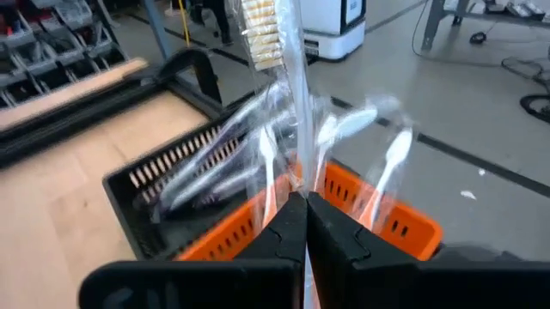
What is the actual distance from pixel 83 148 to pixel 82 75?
67.79 inches

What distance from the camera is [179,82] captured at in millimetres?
441

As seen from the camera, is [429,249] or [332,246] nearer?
[332,246]

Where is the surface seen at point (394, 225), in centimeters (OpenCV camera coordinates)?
(8.3, 4.9, 19.3)

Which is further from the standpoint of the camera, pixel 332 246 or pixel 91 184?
pixel 91 184

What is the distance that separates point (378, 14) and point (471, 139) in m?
2.07

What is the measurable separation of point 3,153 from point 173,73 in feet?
0.80

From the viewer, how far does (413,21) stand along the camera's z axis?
2.74 m

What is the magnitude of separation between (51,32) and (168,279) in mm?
2106

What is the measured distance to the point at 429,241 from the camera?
16.9cm

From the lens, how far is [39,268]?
24.6 cm

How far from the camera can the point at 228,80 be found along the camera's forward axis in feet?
7.28

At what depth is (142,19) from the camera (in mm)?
3439

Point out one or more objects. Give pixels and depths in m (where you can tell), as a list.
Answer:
- toothbrush (301, 96)
- orange bin (404, 225): 0.186 m
- black bin (164, 181): 0.263 m

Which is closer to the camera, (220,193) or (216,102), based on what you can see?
(220,193)

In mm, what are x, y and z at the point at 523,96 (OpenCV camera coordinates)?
(1541, -368, 1707)

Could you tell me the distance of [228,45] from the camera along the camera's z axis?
2755 millimetres

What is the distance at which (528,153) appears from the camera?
1.37 m
